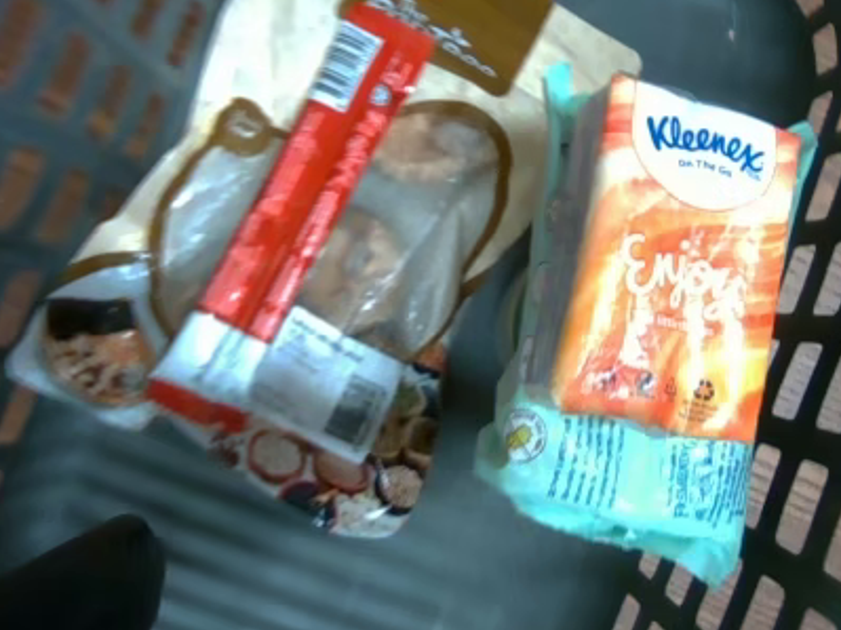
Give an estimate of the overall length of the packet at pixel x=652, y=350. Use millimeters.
about 72 mm

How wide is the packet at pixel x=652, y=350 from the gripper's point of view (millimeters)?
about 51 mm

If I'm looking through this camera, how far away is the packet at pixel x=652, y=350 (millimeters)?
about 151 mm

